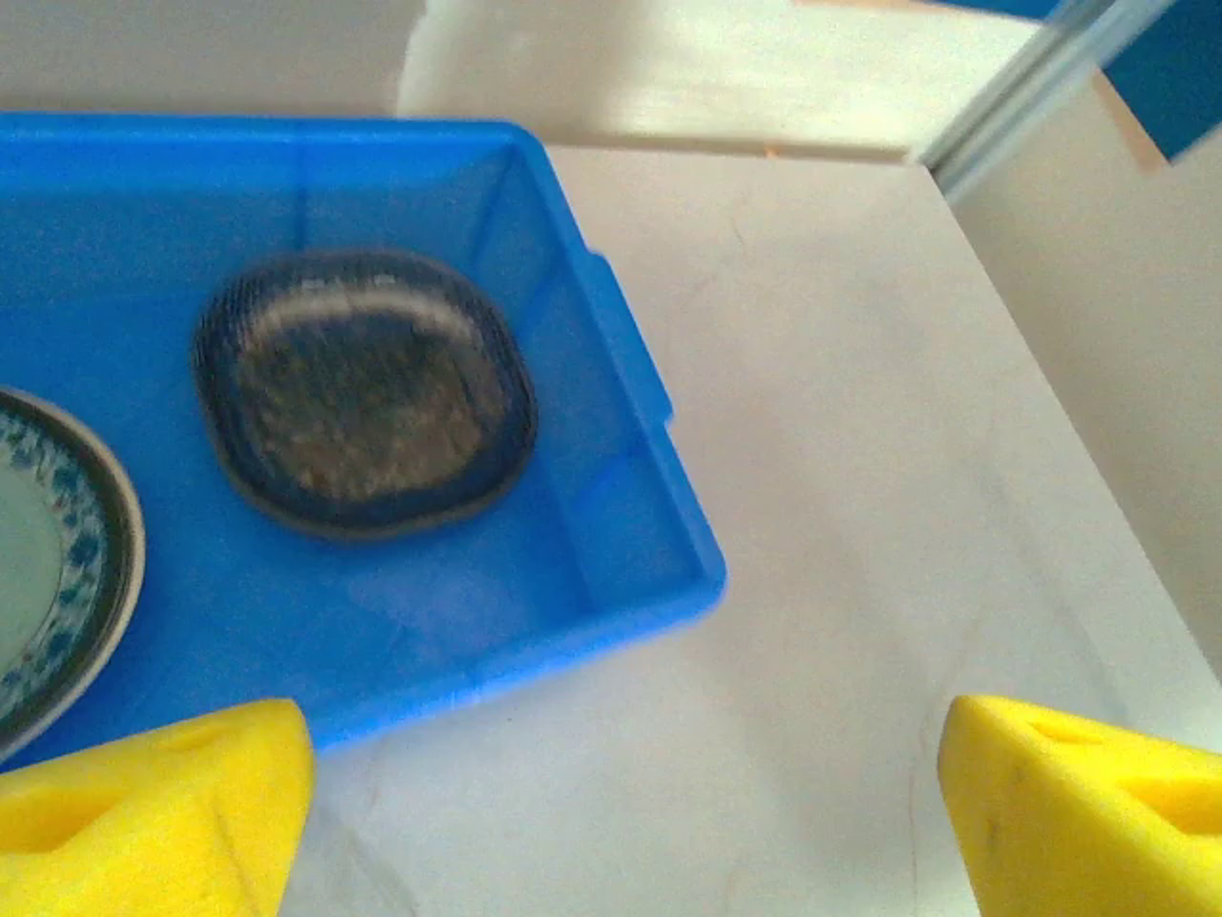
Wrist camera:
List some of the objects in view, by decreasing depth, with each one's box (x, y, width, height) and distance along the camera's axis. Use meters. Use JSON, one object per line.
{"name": "blue plastic tray", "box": [0, 115, 726, 651], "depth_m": 0.306}
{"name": "plate with patterned rim", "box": [0, 390, 145, 370], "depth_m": 0.274}

